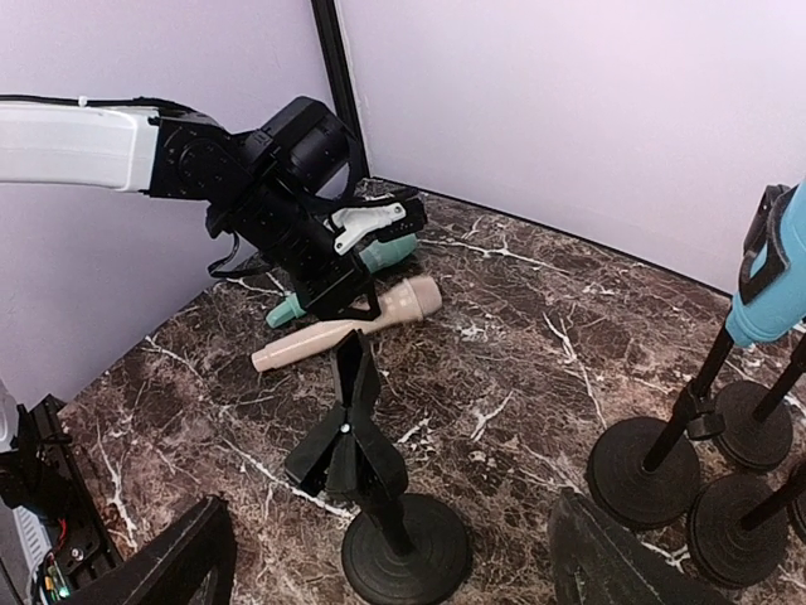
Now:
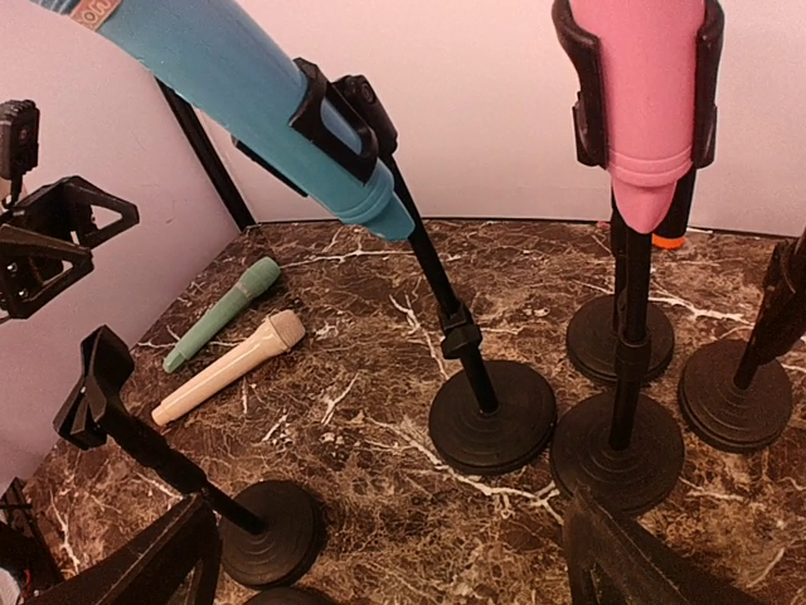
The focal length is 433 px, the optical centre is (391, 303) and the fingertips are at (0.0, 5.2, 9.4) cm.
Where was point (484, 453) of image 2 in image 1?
[638, 508]
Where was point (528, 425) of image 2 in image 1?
[680, 490]
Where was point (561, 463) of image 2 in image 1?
[701, 531]
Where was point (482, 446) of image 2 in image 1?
[638, 502]
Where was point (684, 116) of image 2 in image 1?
out of view
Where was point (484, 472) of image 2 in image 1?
[633, 525]
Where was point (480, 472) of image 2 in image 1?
[630, 525]
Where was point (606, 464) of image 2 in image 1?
[737, 541]
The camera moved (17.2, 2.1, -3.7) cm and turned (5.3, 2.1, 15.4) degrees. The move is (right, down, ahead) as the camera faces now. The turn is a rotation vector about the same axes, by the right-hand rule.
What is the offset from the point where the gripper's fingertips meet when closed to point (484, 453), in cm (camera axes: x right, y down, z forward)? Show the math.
In image 1: (638, 508)
Lens distortion: too large to triangulate
Estimated depth ≈ 33.1 cm
Right of the camera ≈ 7.5 cm
Down from the camera ≈ 12.1 cm
Offset = (right, down, depth) - fingertips = (7.5, 12.1, 33.1) - (0.0, 5.2, 9.4) = (7.5, 6.9, 23.7) cm
If I closed now, would that point be between the fingertips? no
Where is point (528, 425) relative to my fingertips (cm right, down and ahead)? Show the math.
In image 1: (680, 490)
Lens distortion: too large to triangulate
Estimated depth ≈ 33.4 cm
Right of the camera ≈ 11.2 cm
Down from the camera ≈ 10.0 cm
Offset = (right, down, depth) - fingertips = (11.2, 10.0, 33.4) - (0.0, 5.2, 9.4) = (11.2, 4.8, 24.0) cm
If I closed now, would that point be between the fingertips? no
